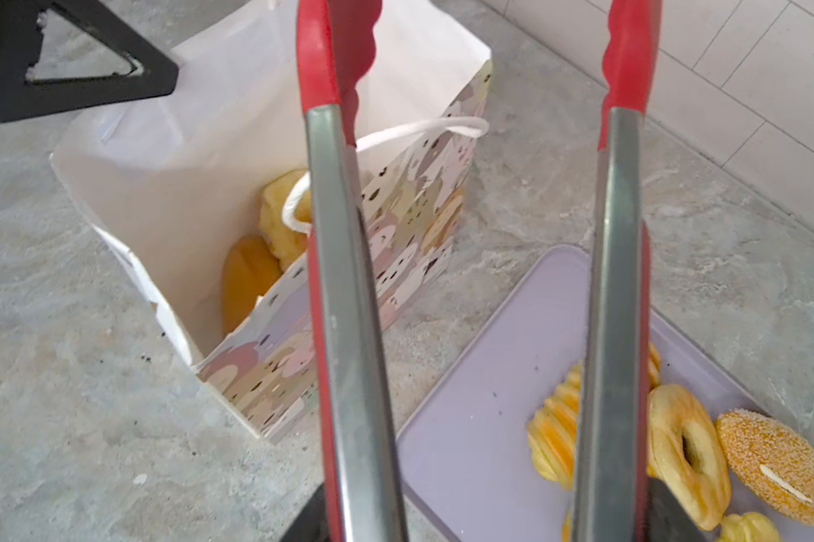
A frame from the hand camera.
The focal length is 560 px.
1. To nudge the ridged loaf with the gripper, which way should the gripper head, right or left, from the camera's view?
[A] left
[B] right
B
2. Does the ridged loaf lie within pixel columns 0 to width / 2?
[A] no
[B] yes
A
